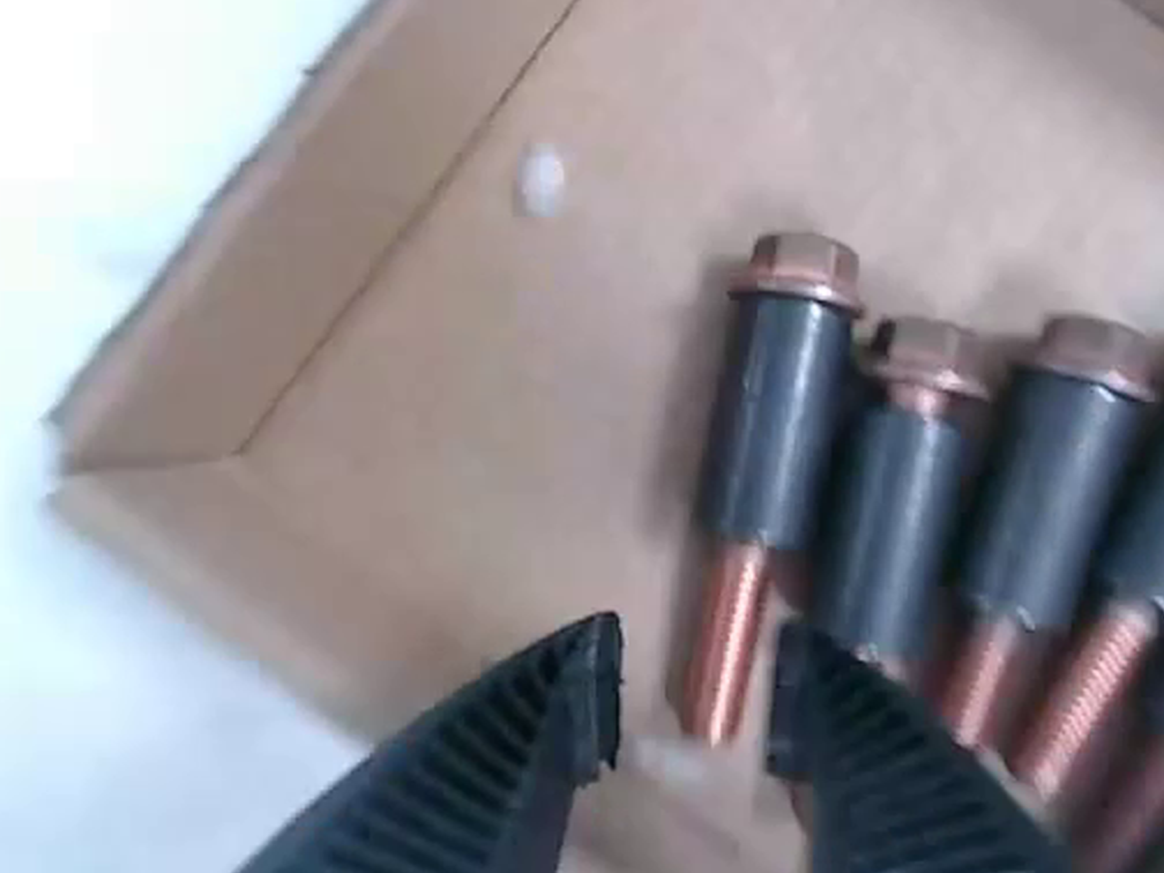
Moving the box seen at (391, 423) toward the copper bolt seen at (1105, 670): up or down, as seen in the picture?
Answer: Down
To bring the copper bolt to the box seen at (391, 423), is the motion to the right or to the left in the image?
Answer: Left
